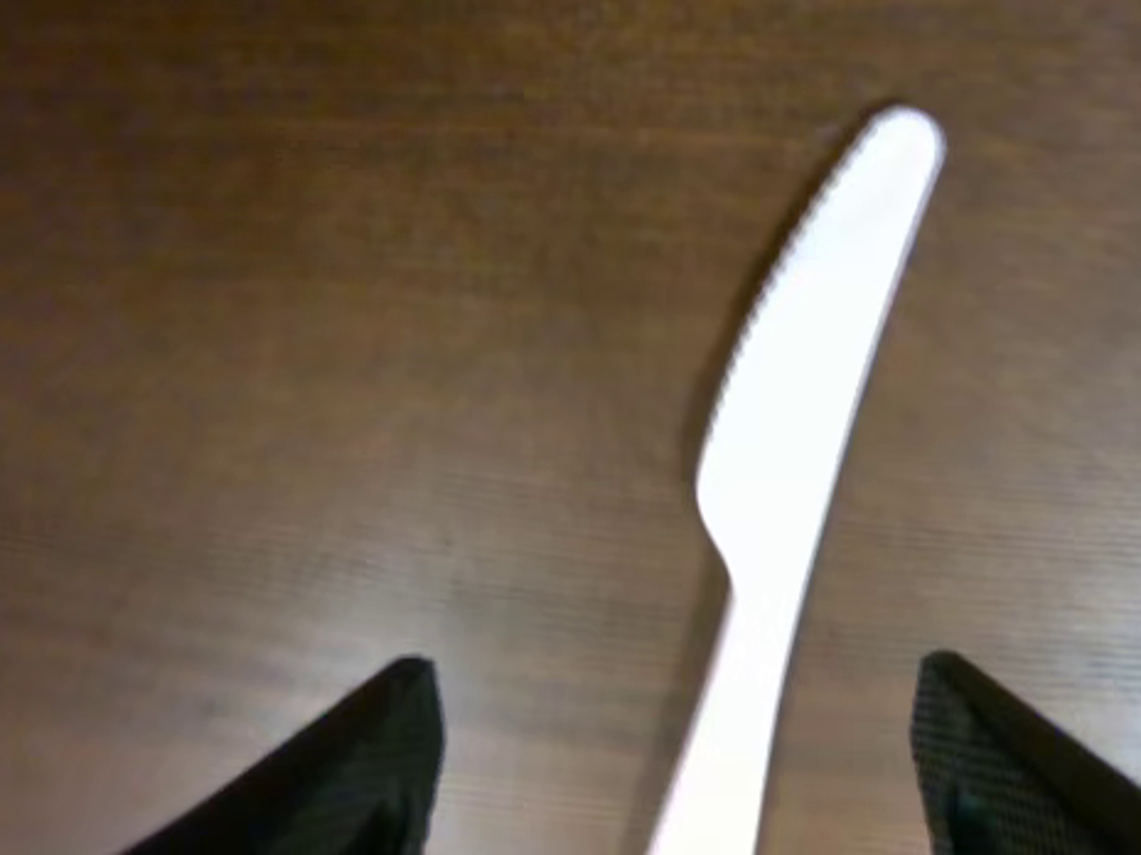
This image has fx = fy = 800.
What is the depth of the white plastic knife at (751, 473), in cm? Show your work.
Actual size ≈ 2.3 cm
Opposite edges: (700, 459), (828, 494)
Size in the image = √((828 − 700)² + (494 − 459)²) = 133 px
Distance from the camera = focal length × actual size / size in the image = 800 × 2.3 / 133 = 13.8 cm
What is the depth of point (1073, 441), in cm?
13.4
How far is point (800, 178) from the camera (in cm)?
12.5
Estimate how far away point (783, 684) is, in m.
0.153
